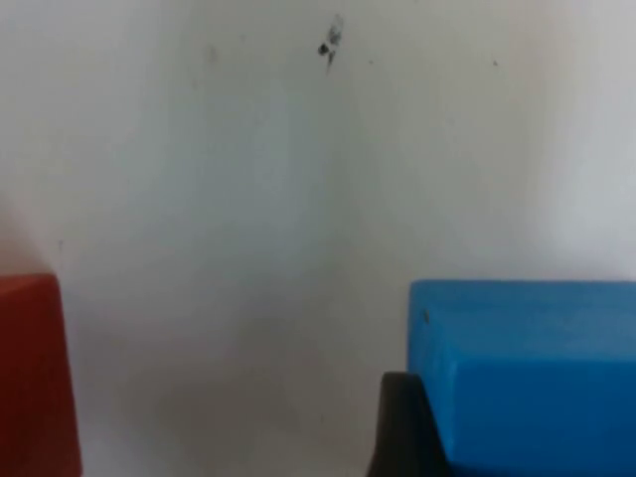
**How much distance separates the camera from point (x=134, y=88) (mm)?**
132 millimetres

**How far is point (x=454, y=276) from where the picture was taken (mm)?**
134 millimetres

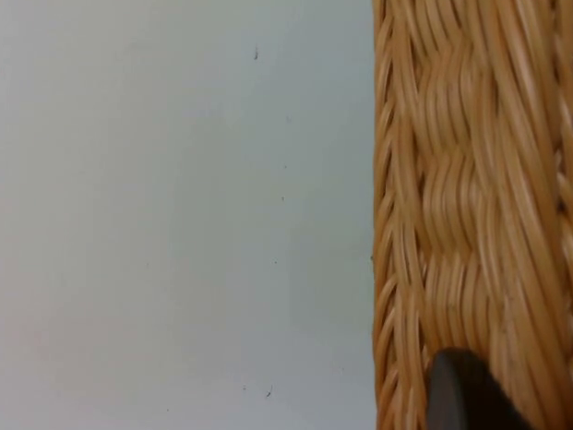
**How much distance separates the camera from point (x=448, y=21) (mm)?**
123 millimetres

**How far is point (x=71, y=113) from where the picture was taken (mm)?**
262 millimetres

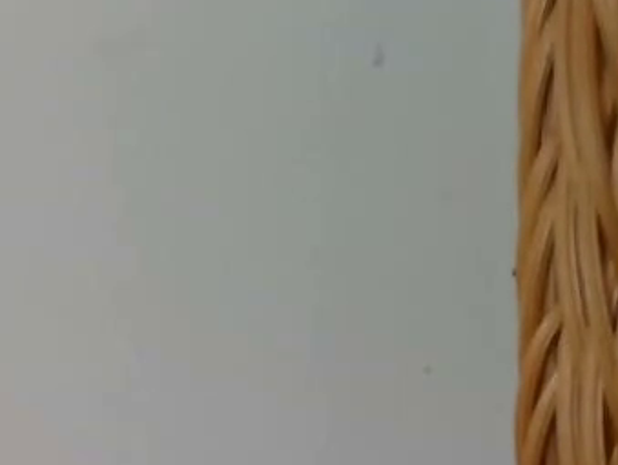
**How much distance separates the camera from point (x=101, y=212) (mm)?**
247 millimetres

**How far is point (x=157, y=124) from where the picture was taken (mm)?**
254 millimetres

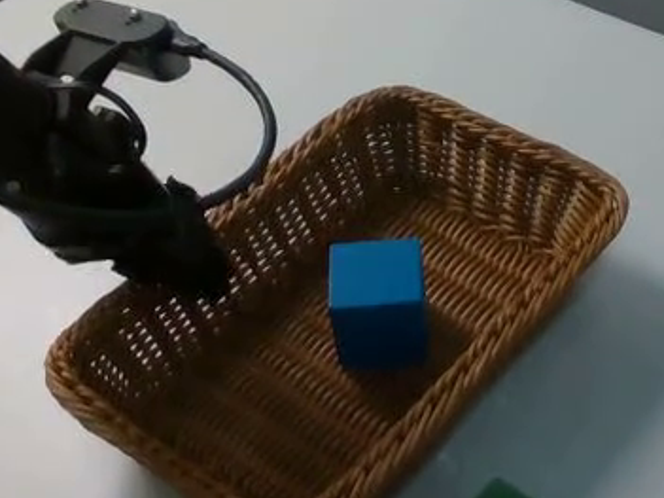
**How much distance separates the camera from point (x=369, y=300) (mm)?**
605 millimetres

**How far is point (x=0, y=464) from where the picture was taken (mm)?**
642 millimetres

